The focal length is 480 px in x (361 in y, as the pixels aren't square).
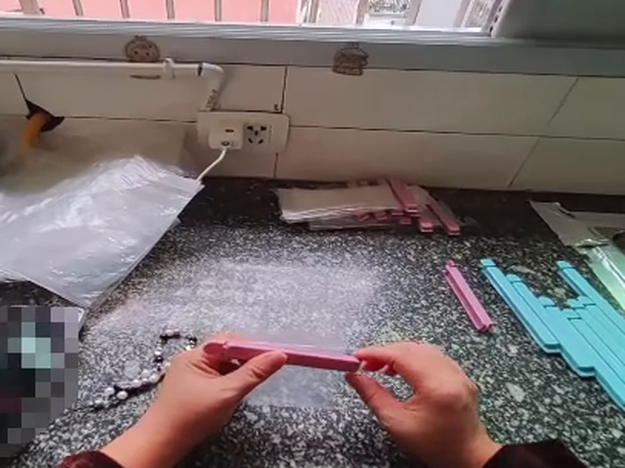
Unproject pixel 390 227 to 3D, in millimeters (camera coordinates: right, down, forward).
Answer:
(92, -10, 629)

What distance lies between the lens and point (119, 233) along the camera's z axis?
48.6cm

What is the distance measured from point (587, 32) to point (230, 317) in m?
0.59

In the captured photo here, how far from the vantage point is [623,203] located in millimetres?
755

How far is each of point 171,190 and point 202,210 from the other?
0.10 m

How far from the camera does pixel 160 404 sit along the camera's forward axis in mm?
298

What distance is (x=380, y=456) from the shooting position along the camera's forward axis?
1.167ft

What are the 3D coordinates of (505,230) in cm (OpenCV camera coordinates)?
(23.7, -0.3, 65.8)

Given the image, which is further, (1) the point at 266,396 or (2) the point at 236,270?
(2) the point at 236,270

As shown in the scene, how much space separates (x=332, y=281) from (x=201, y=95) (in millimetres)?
334

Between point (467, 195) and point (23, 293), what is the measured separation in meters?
0.60

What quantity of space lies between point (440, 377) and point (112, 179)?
0.42 m

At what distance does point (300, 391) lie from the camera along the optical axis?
0.40 meters

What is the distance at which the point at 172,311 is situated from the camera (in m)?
0.46

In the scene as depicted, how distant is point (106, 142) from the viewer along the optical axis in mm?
634

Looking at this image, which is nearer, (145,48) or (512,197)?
(145,48)

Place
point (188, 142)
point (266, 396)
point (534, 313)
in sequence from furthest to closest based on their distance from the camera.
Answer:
point (188, 142), point (534, 313), point (266, 396)

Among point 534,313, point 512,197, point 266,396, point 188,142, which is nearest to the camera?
point 266,396

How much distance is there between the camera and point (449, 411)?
0.32 meters

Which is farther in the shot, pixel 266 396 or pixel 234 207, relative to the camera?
pixel 234 207

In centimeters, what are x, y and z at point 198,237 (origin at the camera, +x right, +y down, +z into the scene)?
(-14.0, 0.5, 57.3)

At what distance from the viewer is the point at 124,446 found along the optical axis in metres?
0.28

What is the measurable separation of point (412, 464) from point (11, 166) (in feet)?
2.06
